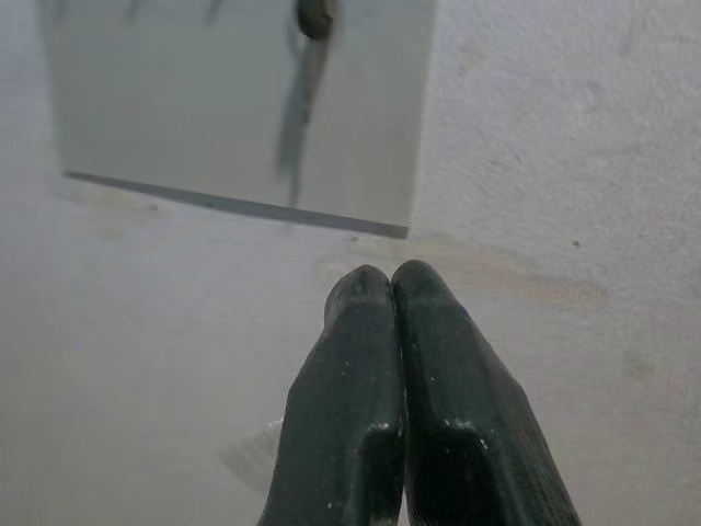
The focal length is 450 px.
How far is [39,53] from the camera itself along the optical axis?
0.353 meters

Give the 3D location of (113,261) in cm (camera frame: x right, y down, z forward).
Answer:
(-21.2, 0.6, 40.4)

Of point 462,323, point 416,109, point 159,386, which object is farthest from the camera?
point 159,386

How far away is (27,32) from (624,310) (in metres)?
0.470

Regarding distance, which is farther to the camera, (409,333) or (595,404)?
(595,404)

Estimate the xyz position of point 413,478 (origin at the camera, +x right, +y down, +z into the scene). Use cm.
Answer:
(0.9, 3.2, 6.4)

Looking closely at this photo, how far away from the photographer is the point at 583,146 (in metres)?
0.248

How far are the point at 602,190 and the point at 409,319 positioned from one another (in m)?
0.226

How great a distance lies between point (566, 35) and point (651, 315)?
167 mm

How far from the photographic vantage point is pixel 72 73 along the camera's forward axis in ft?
1.145

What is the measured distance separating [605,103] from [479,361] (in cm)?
23.0

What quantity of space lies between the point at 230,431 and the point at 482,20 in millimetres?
394

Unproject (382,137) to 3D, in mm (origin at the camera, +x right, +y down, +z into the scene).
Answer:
(21, -74, 281)

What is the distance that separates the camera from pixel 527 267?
280 millimetres

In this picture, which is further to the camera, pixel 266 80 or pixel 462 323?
pixel 266 80

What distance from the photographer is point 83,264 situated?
42.0 centimetres

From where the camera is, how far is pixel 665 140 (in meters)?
0.235

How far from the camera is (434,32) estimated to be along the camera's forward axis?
0.826ft

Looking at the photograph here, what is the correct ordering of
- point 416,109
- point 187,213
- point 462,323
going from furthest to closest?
point 187,213, point 416,109, point 462,323

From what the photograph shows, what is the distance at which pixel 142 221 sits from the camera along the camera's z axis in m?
0.376

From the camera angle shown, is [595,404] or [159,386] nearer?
[595,404]

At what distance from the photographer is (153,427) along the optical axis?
0.466m

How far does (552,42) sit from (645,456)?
10.58 inches
